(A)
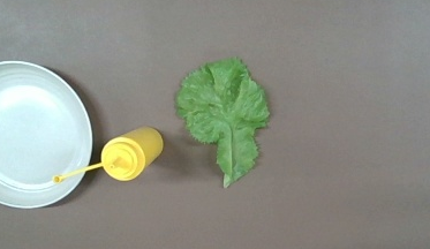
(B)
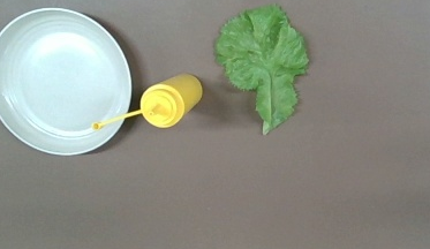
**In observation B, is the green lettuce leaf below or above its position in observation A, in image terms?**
above

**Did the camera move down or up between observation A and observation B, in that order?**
down

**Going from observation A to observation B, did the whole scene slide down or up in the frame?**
up

